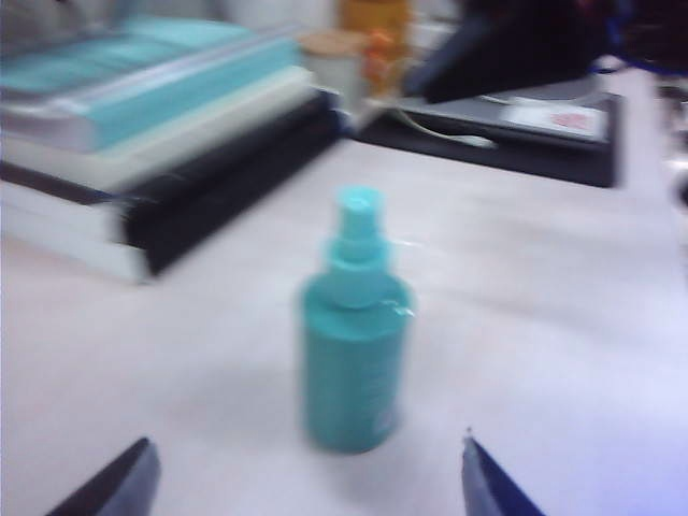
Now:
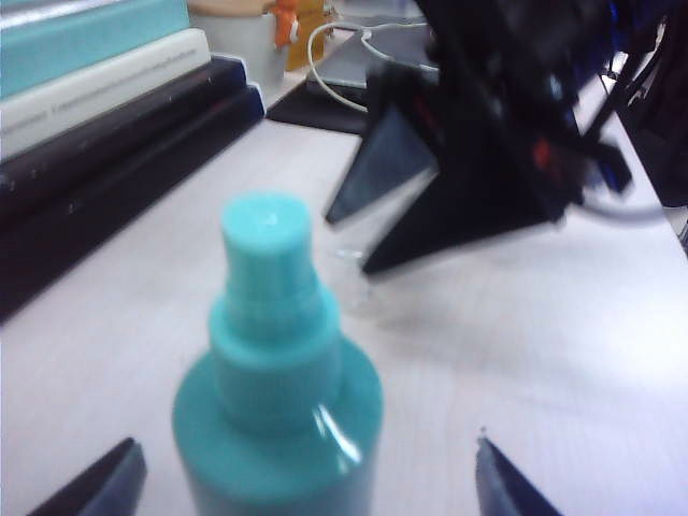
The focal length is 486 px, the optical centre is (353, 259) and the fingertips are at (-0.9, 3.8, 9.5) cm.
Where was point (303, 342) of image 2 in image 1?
[372, 262]
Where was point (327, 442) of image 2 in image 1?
[378, 318]
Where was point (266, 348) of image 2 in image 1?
[354, 264]
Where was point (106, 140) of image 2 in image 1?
[236, 148]
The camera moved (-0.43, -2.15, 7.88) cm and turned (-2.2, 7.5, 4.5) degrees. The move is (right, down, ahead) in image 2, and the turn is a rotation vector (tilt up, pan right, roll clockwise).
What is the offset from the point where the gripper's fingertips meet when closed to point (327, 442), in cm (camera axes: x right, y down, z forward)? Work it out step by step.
Match in image 1: (378, 318)
Lens distortion: small
Without the rotation = (378, 318) rotated by (2.2, -7.5, -4.5) degrees = (318, 300)
Shift in y = 300 - 442 = -142 px
Pixels from centre = 300 - 259 = 41 px
Depth = (focal length · move down - pixels from centre · move ahead) / shift = (486 · (-2.15) - 41 · 7.88) / (-142) = (-1044.9 - 323.08) / (-142) = -1367.98 / (-142) = 9.6 cm
Right of the camera = (x - centre x) · depth / focal length = (327 - 353) · 9.6 / 486 = -0.5 cm
Down from the camera = (y - centre y) · depth / focal length = (442 - 259) · 9.6 / 486 = 3.6 cm
Offset = (right, down, depth) - fingertips = (-0.5, 3.6, 9.6) - (-0.9, 3.8, 9.5) = (0.4, -0.2, 0.1) cm
Between the fingers? yes
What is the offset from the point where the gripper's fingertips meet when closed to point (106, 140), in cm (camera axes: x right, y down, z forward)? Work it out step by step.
Match in image 1: (236, 148)
Lens distortion: small
Without the rotation = (236, 148) rotated by (2.2, -7.5, -4.5) degrees = (155, 136)
Shift in x = 155 - 106 = 49 px
Pixels from centre = 155 - 353 = -198 px
Depth = (focal length · move right - pixels from centre · move ahead) / shift = (486 · (-0.43) - (-198) · 7.88) / 49 = (-208.98 - (-1560.24)) / 49 = 1351.26 / 49 = 27.6 cm
Right of the camera ≈ -13.8 cm
Down from the camera ≈ -6.7 cm
Offset = (right, down, depth) - fingertips = (-13.8, -6.7, 27.6) - (-0.9, 3.8, 9.5) = (-12.9, -10.5, 18.1) cm
Between the fingers? no
